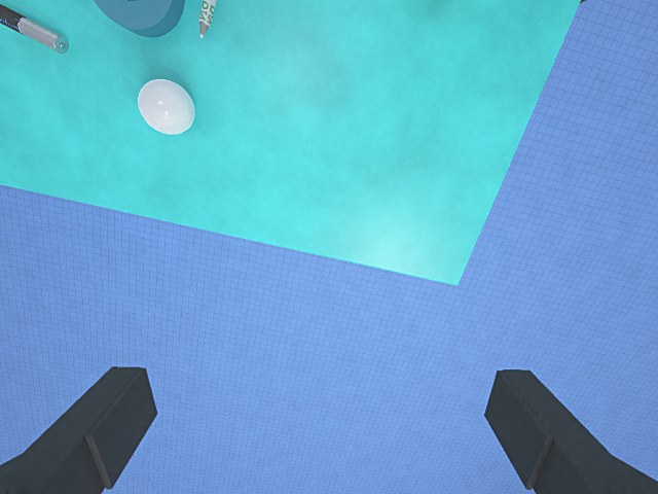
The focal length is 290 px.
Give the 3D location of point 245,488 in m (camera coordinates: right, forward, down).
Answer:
(-0.405, 1.391, 1.164)

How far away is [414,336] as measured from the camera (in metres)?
1.10

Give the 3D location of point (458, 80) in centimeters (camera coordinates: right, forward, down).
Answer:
(11.9, 26.5, -15.3)

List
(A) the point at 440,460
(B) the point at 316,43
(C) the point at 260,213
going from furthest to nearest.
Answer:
(A) the point at 440,460 → (C) the point at 260,213 → (B) the point at 316,43

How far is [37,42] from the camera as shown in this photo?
25.5cm

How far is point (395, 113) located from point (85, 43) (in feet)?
0.93

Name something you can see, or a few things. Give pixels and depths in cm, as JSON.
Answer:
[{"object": "battery", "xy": [33, 30], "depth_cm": 24.0}, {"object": "ball", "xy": [166, 106], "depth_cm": 23.4}]

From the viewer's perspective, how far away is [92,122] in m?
0.28

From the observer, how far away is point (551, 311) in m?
1.06

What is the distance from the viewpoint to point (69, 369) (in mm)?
1151

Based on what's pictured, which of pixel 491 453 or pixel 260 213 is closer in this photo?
pixel 260 213

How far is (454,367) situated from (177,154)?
122.3cm

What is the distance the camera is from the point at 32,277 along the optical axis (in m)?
1.01

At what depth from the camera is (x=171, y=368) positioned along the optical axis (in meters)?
1.15

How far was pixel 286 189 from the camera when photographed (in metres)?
0.30

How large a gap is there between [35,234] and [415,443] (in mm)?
1680

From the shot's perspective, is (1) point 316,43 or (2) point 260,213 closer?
(1) point 316,43

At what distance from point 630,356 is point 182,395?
1.80 m
